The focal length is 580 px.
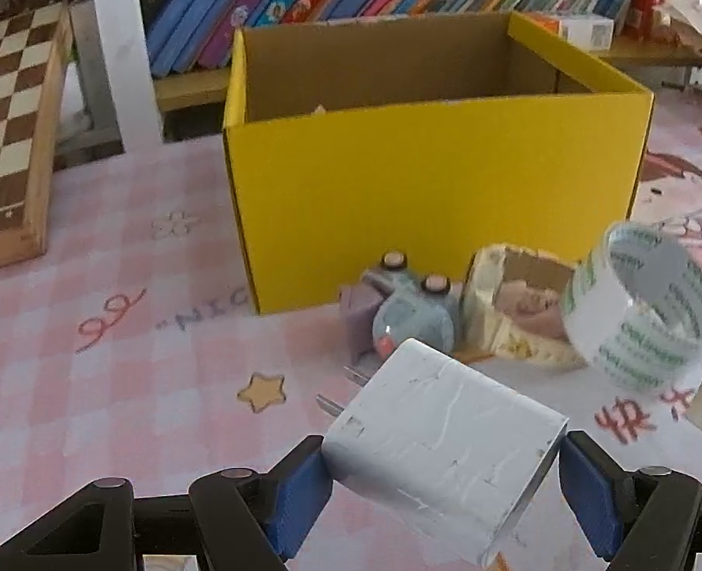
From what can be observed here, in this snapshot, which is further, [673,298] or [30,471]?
[673,298]

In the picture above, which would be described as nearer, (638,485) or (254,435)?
(638,485)

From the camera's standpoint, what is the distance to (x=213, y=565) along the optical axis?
0.07 meters

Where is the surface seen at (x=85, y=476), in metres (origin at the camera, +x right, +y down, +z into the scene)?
(-0.135, 0.091, 0.257)

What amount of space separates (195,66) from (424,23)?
0.933 ft

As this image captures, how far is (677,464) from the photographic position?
0.23 m

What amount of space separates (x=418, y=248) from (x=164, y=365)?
15.8 cm

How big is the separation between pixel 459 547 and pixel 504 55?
447 millimetres

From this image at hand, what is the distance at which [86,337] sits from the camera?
337 millimetres

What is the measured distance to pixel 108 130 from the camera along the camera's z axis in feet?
1.95

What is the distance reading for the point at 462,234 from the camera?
0.33 meters

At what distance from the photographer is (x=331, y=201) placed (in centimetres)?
29.9

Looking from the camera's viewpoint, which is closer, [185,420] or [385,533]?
[385,533]

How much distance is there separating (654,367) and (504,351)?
0.08 m

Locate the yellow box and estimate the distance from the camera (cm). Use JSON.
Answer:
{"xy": [440, 187], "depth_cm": 30.4}

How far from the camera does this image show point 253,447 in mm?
268

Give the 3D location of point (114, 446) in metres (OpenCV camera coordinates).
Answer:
(-0.123, 0.079, 0.272)

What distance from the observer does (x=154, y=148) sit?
53.7cm
